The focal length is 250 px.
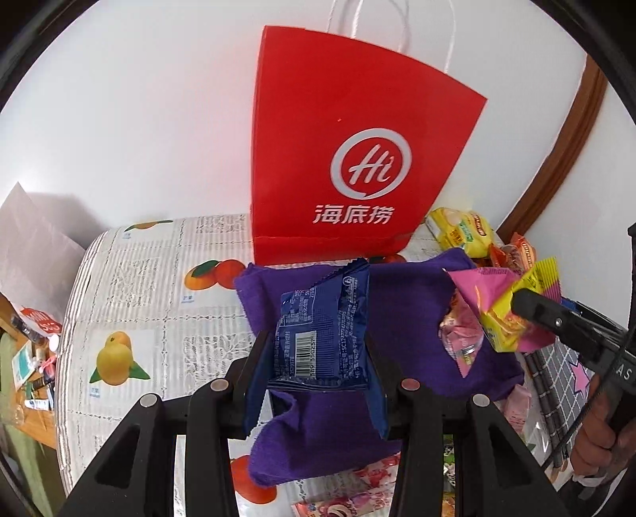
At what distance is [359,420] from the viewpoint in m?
0.21

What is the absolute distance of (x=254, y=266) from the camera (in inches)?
11.80

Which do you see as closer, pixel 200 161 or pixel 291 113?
pixel 291 113

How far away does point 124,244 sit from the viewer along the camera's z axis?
0.29 m

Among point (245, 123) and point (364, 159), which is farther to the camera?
point (245, 123)

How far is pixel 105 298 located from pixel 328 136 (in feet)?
1.07

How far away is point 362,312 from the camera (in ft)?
0.35

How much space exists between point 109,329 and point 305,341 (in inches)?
10.50

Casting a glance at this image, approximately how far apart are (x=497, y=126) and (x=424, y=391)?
0.49m

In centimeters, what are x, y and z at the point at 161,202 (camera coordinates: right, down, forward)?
(-23.5, -11.3, 31.2)

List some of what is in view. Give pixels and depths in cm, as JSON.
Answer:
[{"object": "blue snack packet", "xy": [324, 330], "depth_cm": 10.6}]

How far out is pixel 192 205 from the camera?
1.089 feet

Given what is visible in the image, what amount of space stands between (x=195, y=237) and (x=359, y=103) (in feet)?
0.92

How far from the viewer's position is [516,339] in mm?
132

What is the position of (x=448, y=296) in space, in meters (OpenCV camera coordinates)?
(0.204, 0.031, 0.333)

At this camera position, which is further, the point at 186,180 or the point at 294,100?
the point at 186,180

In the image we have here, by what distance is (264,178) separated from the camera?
0.21 m

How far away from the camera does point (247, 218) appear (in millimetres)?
366
